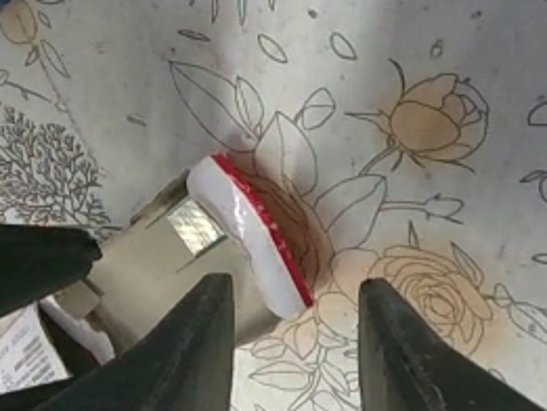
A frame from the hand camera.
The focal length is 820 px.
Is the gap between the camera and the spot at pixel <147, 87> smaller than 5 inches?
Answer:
No.
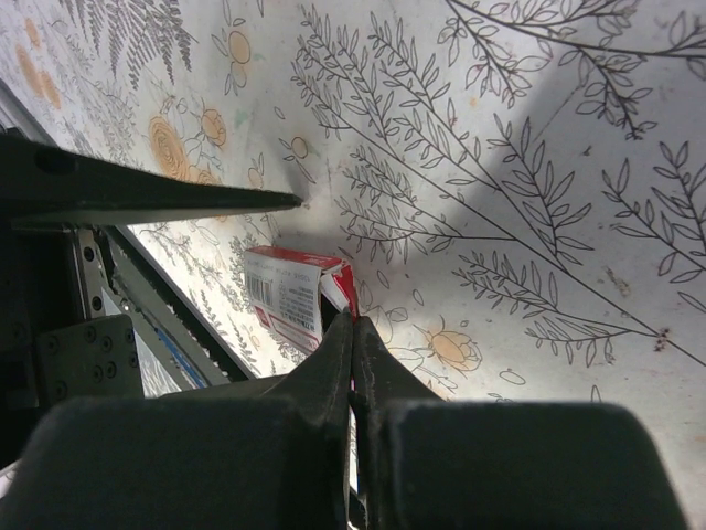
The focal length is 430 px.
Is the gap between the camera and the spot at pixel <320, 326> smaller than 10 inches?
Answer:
Yes.
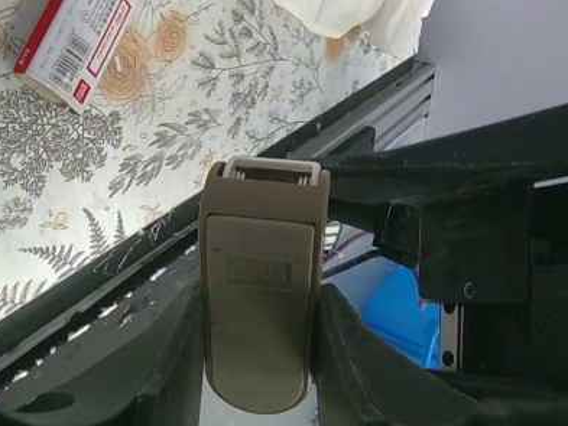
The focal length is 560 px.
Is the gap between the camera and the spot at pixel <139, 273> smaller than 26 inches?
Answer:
Yes.
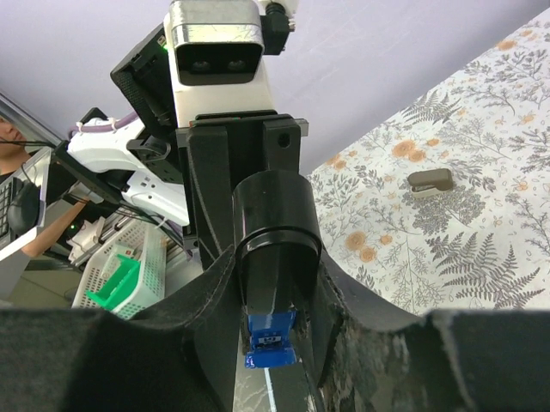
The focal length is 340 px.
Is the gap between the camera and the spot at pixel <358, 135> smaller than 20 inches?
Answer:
No.
